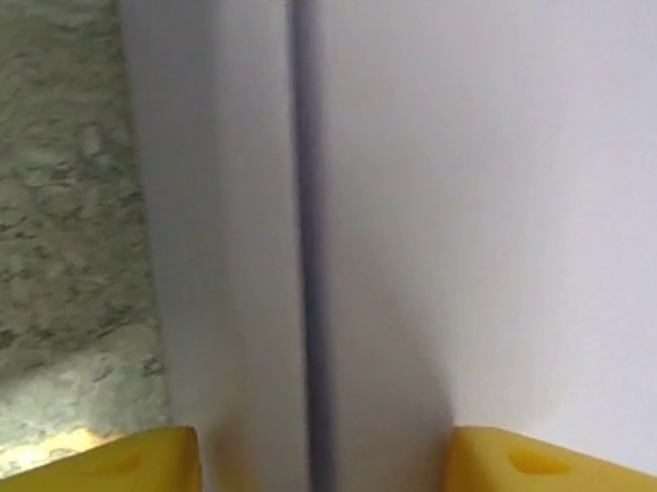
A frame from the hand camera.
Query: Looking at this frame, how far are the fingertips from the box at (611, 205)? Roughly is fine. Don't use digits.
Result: Two inches.
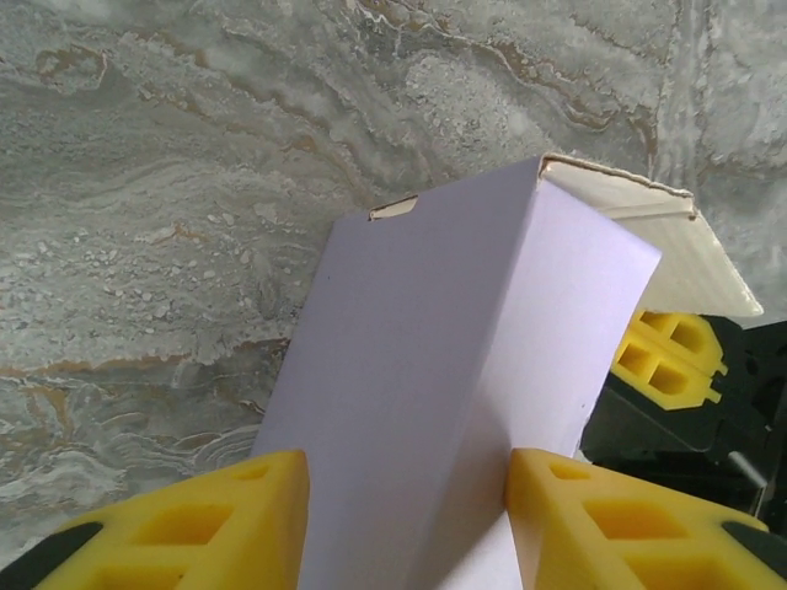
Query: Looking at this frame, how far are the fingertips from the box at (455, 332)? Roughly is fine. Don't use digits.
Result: One inch.
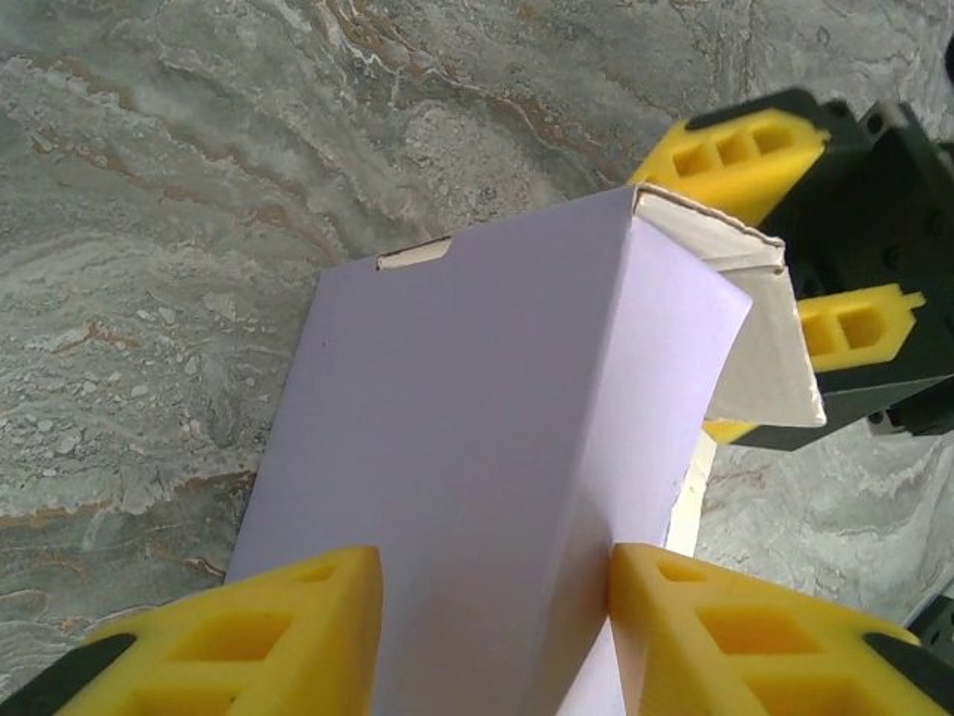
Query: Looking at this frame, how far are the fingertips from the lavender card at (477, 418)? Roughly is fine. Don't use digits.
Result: One inch.
